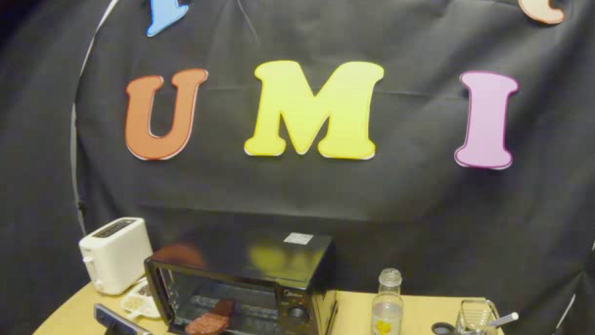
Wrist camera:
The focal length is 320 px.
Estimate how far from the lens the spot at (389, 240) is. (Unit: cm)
I'd estimate 79.6 cm.
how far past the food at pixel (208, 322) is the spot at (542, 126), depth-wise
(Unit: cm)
Approximately 11.9 cm.
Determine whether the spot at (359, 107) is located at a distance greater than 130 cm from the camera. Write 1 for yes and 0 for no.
0
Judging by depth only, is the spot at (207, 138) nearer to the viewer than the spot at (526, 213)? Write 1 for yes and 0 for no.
0
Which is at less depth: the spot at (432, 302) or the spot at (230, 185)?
It looks like the spot at (432, 302) is nearer.
